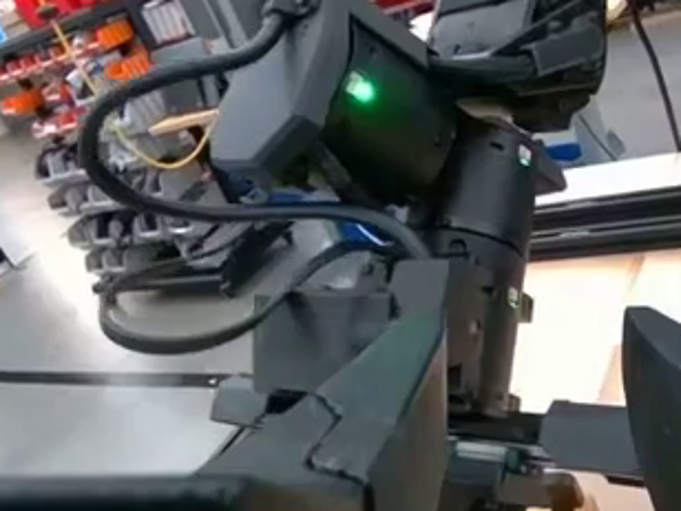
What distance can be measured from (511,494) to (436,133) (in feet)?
0.419

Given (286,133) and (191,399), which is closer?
(286,133)

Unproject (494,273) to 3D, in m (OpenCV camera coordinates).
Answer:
(0.056, 0.006, 0.255)

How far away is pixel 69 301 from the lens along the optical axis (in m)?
3.946

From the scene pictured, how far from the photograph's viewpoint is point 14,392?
319.4 cm

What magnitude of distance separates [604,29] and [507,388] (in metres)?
0.155

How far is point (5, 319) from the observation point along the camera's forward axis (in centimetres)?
412.2

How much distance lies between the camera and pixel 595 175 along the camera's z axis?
2.251 feet

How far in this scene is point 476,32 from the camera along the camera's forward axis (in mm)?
287

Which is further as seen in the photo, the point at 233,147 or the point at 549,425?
the point at 233,147

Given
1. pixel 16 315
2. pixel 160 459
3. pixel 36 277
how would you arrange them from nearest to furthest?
pixel 160 459
pixel 16 315
pixel 36 277

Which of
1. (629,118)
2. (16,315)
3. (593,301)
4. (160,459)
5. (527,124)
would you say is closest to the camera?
(527,124)

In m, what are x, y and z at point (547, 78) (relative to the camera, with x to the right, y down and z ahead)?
(0.080, -0.069, 0.267)

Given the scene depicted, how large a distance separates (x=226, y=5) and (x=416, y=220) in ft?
16.937

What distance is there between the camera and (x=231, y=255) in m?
3.140

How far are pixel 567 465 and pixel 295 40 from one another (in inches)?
6.37

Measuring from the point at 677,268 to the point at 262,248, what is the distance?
2.831m

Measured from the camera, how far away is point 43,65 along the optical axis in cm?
295.1

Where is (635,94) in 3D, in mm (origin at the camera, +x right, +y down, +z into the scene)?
(1260, -693, 2880)

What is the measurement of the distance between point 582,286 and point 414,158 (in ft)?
1.141

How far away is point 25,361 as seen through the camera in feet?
11.411

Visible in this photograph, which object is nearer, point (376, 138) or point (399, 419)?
point (399, 419)

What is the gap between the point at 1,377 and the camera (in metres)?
3.419
